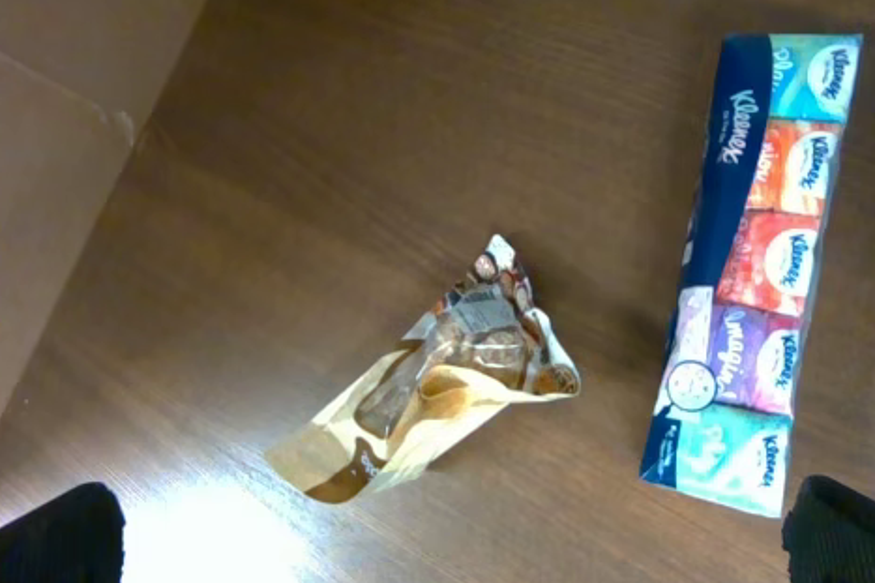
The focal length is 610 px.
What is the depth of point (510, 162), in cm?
44.4
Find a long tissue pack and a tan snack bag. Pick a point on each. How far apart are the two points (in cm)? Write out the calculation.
Long tissue pack: at (716, 450), depth ≈ 31.9 cm
Tan snack bag: at (478, 358), depth ≈ 37.7 cm
Gap across the image ≈ 13.3 cm
Depth gap = 37.7 − 31.9 = 5.8 cm
Total distance = √(gap across the image² + depth gap²) = √(13.3² + 5.8²) = 14.5 cm
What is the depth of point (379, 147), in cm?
48.0
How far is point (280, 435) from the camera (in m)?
0.469
